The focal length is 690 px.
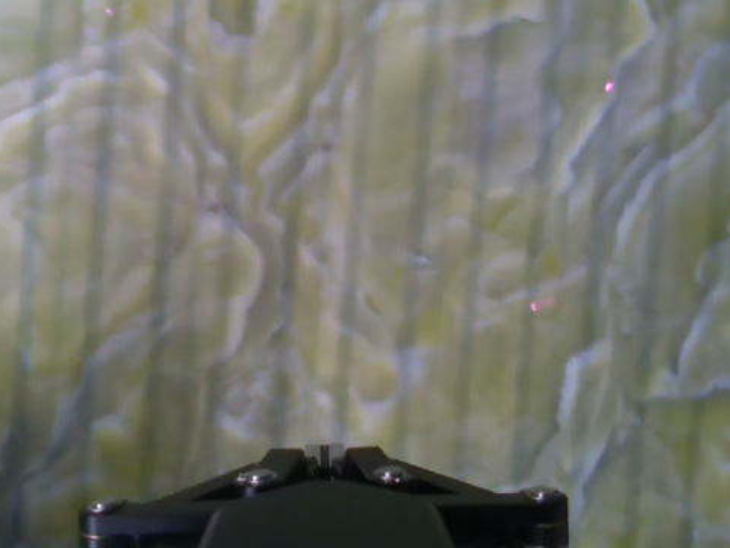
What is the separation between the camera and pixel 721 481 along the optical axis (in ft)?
1.562

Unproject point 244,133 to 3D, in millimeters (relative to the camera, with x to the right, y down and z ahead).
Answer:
(-76, -89, 430)

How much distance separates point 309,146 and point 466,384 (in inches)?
7.27

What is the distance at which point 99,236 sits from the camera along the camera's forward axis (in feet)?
1.386

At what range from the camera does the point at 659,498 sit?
472mm

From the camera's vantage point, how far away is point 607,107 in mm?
457

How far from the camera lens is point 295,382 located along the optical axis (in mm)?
441

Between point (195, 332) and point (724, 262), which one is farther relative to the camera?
point (724, 262)

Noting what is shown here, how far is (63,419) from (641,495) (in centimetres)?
38.0

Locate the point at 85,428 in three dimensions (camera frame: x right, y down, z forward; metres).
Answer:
(-0.175, 0.097, 0.427)

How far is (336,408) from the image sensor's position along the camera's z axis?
44.5cm

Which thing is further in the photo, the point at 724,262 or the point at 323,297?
the point at 724,262

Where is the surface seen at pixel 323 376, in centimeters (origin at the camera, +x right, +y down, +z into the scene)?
(-2.7, 6.6, 44.3)

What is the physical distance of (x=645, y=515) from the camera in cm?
47.1

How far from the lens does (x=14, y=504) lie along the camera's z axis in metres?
0.424

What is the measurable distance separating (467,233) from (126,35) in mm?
247

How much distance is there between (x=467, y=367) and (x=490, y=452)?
58 millimetres

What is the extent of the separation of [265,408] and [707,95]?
0.357 meters

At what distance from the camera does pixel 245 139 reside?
1.412 feet

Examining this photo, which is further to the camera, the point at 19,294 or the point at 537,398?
the point at 537,398

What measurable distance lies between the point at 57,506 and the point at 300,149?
0.271 meters
